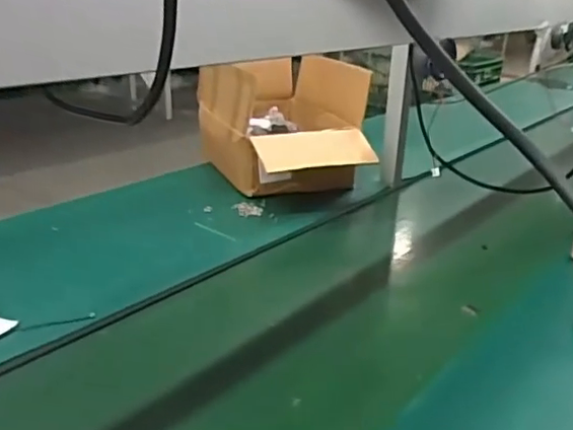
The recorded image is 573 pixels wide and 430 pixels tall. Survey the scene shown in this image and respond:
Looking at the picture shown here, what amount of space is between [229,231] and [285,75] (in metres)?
0.59

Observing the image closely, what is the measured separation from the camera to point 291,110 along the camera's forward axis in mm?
1608

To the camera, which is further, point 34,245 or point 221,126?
point 221,126

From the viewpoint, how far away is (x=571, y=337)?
0.83 meters

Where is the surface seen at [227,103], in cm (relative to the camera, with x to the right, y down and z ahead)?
(-13.0, -24.6, 138.7)

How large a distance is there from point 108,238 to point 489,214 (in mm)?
787

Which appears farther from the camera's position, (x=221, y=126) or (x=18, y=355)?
(x=221, y=126)

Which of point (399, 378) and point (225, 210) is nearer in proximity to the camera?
point (399, 378)

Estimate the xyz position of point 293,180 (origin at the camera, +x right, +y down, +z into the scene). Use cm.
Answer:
(1.5, -7.2, 127.2)

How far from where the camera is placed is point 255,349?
0.81 metres

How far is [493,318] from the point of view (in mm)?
891

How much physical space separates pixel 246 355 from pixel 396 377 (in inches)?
8.35

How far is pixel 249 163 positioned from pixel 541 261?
0.58m

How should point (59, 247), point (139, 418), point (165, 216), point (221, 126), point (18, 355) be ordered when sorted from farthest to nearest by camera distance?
point (221, 126) > point (165, 216) > point (59, 247) > point (18, 355) > point (139, 418)

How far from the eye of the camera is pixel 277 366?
81.6cm

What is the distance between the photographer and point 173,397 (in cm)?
73.7

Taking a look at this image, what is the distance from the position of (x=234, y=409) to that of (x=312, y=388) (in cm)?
11.1

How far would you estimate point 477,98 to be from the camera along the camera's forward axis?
0.26 m

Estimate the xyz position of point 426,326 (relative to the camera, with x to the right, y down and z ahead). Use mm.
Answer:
(200, 158, 881)

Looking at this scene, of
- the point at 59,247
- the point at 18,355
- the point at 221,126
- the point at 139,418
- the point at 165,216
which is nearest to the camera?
the point at 139,418

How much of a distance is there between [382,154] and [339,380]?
663mm

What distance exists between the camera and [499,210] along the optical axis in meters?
1.34

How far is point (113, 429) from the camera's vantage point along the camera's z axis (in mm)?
678
